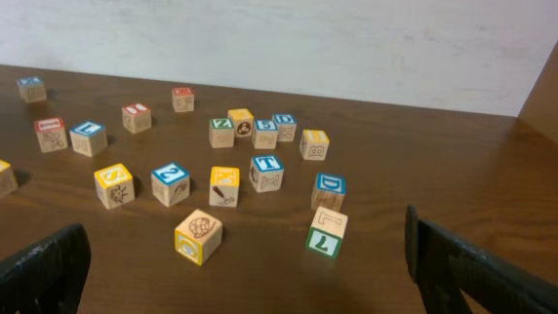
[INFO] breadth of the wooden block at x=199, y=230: 3.7 centimetres
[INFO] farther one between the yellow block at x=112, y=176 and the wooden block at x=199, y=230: The yellow block
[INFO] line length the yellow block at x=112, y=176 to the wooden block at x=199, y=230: 11.2 centimetres
